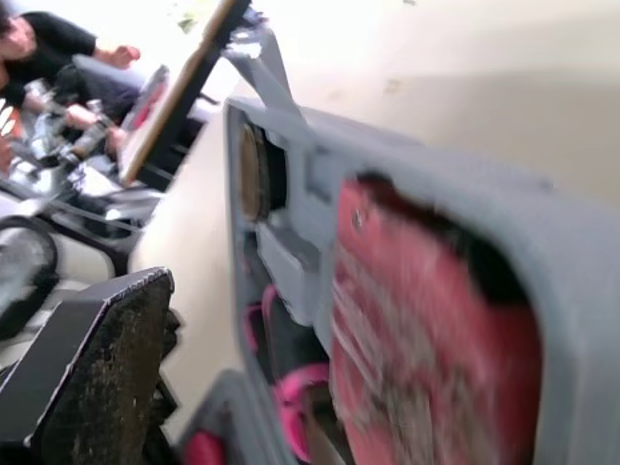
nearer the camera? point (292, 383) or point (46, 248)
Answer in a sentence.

Point (292, 383) and point (46, 248) differ in depth, and the closer of them is point (292, 383).

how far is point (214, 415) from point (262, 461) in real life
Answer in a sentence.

As the crow flies, point (262, 461) to point (214, 415) is 1.9 inches.

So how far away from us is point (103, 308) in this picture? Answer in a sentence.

Point (103, 308) is at a depth of 2.8 inches.

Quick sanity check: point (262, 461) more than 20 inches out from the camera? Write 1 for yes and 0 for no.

0

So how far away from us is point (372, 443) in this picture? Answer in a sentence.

In this image, the depth of point (372, 443) is roughly 3.7 inches.

